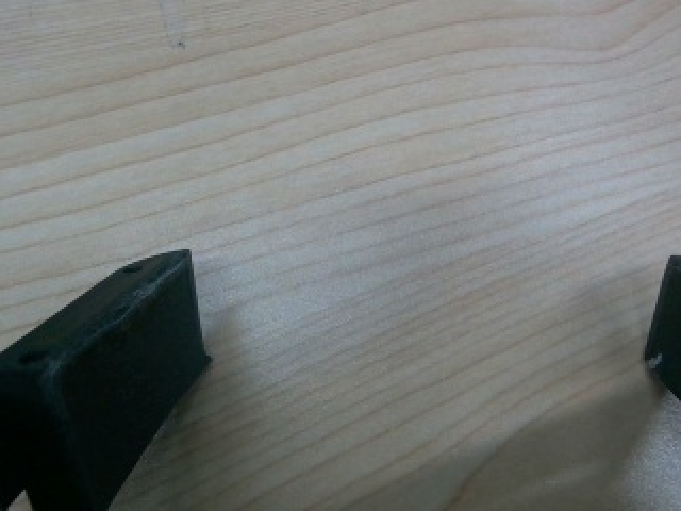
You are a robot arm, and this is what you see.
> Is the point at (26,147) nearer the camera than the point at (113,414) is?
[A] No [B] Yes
[A] No
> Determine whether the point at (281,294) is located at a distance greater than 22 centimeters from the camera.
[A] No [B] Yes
[A] No
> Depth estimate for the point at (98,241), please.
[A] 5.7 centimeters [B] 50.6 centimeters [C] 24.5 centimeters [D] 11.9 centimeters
[D] 11.9 centimeters
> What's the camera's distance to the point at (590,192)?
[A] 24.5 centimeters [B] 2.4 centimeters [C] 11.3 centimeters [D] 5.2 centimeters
[C] 11.3 centimeters
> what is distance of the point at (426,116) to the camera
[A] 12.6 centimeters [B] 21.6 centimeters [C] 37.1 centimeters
[A] 12.6 centimeters
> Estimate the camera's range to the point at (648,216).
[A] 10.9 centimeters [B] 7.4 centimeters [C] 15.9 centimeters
[A] 10.9 centimeters
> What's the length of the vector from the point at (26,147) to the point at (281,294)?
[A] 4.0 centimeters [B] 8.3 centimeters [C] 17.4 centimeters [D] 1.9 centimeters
[B] 8.3 centimeters
